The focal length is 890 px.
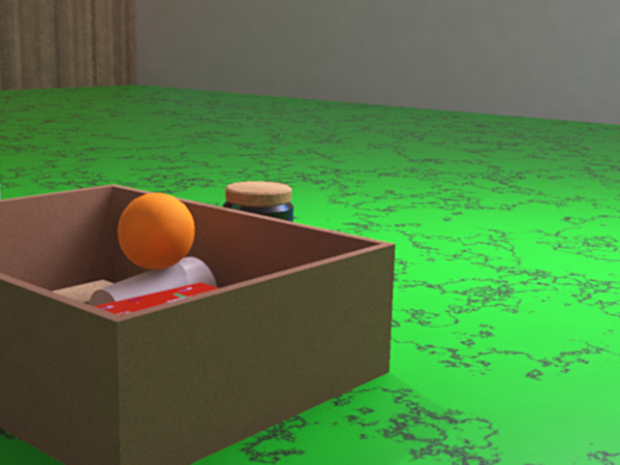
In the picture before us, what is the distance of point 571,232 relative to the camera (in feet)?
4.587

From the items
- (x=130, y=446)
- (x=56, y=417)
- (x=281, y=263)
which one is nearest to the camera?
(x=130, y=446)

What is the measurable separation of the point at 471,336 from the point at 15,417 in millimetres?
456

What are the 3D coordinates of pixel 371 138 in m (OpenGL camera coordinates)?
(0.178, 0.273, -2.559)

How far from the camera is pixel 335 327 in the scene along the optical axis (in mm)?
729

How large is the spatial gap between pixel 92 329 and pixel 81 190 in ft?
1.455

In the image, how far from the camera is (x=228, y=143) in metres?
2.349

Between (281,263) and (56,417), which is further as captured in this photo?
(281,263)

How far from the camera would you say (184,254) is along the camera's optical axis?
33.54 inches

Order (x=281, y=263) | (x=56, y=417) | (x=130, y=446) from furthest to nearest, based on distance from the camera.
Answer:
(x=281, y=263), (x=56, y=417), (x=130, y=446)

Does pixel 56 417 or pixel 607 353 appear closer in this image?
pixel 56 417

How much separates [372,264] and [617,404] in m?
0.237

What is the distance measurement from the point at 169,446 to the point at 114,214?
467 mm

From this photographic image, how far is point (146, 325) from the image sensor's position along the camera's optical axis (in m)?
0.573

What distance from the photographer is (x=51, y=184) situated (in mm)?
1692

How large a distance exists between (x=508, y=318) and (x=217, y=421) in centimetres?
43.4

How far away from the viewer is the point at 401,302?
1.010 meters

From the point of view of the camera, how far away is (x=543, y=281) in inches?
43.82

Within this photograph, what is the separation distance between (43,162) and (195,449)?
57.45 inches

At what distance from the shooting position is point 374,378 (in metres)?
0.786

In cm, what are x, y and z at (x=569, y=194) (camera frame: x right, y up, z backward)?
(50.7, 7.5, -173.2)

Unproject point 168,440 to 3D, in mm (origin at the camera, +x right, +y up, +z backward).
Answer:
(-97, -142, -604)
